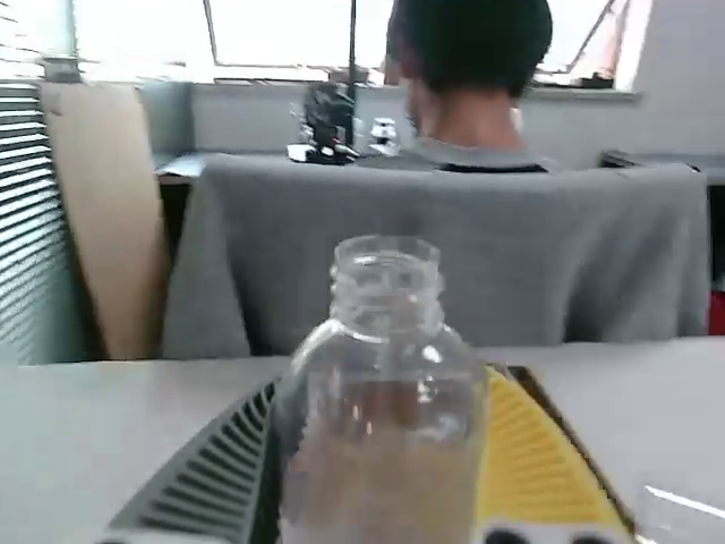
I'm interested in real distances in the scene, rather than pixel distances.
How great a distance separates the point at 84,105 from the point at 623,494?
93.1cm

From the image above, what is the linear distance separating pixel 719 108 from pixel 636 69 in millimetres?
434

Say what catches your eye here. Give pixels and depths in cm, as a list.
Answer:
- uncapped bottle (378, 396): 9.0 cm

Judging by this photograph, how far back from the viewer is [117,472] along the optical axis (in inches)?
13.07

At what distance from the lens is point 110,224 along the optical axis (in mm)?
969

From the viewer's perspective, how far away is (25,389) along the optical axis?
421 mm

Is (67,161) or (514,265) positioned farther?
(67,161)

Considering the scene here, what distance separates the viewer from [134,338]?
1.074m

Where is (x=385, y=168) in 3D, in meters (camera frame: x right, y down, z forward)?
(0.019, -0.091, 0.438)

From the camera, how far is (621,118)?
7.006ft

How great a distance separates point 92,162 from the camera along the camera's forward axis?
89.3cm

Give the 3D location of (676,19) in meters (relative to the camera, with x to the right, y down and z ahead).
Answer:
(1.235, -1.001, 2.006)

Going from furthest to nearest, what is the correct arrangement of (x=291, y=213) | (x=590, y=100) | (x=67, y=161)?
(x=590, y=100) > (x=67, y=161) > (x=291, y=213)

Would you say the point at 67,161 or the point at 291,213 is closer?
the point at 291,213

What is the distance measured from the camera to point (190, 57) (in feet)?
5.616

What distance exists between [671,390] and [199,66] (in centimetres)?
172.2

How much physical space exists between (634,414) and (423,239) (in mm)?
215

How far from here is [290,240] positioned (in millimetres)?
444
